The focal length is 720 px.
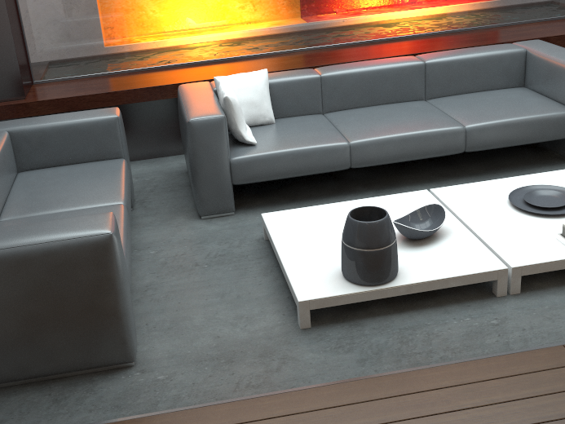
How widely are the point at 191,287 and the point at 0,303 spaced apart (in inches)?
43.3

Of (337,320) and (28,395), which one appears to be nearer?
(28,395)

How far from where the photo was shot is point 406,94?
5176 mm

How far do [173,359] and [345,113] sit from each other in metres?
2.44

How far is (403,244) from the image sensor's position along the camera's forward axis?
3.72 metres

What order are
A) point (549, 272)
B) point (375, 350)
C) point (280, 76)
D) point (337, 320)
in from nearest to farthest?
point (375, 350) < point (337, 320) < point (549, 272) < point (280, 76)

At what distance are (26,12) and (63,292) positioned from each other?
3.33 m

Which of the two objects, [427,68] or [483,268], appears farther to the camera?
[427,68]

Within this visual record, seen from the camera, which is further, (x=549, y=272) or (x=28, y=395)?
(x=549, y=272)

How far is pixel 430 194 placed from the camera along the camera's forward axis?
14.0ft

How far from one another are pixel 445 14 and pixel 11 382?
15.2 feet

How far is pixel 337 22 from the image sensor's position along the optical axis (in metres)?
5.98

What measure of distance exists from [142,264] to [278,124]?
1.46 metres

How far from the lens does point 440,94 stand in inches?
206

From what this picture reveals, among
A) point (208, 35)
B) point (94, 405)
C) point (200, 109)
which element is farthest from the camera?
point (208, 35)

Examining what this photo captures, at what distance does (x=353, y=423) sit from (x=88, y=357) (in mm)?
1155

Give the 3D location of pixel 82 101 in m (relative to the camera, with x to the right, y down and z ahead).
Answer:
(-1.48, -0.82, 5.25)

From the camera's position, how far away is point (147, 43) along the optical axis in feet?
18.8

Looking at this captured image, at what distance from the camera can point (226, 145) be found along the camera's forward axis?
435 centimetres

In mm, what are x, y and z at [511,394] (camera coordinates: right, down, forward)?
(873, 695, 2844)

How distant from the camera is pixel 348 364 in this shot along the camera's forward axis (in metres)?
3.09

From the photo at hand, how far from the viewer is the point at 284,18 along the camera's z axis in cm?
588

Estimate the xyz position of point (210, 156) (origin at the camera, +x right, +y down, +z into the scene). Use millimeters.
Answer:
(-434, -338, 4344)
